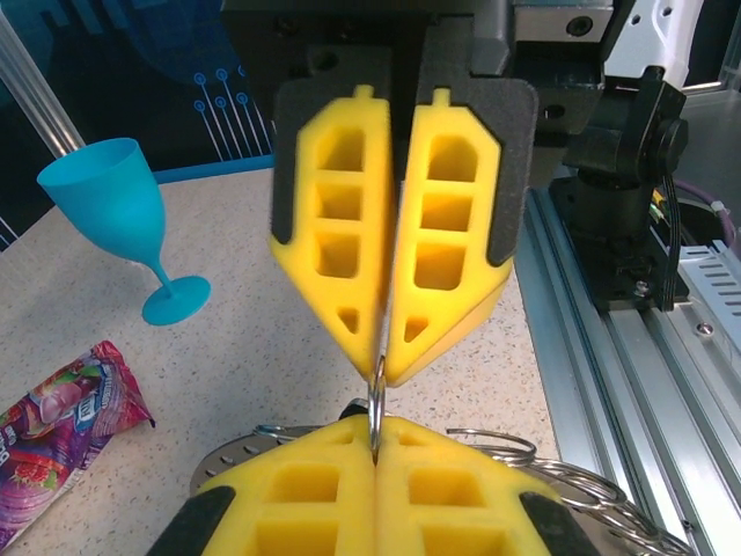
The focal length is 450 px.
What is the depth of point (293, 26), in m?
0.107
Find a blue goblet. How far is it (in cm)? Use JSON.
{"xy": [104, 188], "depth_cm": 35.5}
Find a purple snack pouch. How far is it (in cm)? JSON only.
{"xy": [58, 429], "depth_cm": 31.7}
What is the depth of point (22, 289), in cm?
56.4
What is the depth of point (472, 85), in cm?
9.6
